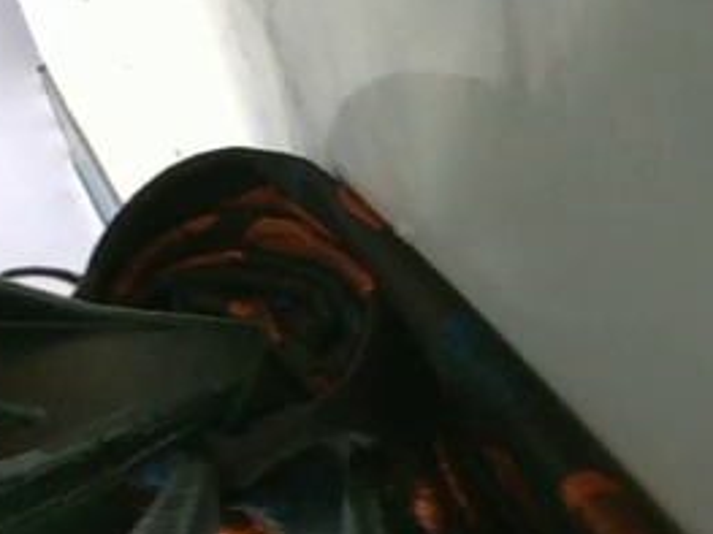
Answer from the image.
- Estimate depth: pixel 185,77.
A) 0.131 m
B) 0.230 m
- B
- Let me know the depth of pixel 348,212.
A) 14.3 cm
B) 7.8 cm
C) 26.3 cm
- A
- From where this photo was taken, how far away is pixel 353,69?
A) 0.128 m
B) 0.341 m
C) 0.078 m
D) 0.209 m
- A
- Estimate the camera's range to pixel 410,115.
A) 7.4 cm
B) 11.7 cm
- B
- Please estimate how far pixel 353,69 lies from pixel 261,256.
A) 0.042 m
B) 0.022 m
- A
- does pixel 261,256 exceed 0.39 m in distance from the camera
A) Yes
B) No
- B
